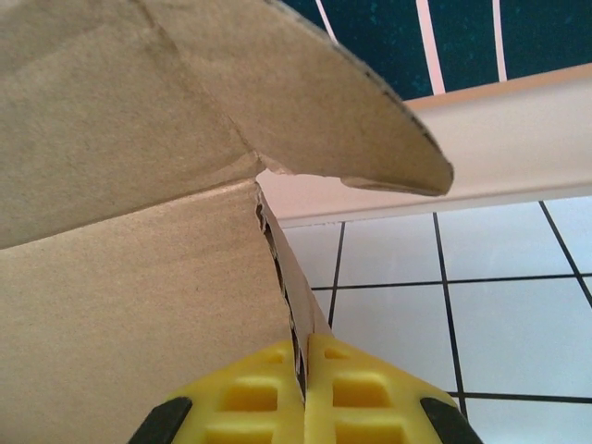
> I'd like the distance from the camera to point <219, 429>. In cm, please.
I'd say 5.7 centimetres.
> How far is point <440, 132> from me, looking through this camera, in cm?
Close to 37.6 centimetres.
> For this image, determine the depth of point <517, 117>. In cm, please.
Approximately 35.2 centimetres.
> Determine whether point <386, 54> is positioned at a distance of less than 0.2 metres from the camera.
no
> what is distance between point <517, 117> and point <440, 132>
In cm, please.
Around 7.1 centimetres, point to point.
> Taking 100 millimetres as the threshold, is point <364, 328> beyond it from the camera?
yes
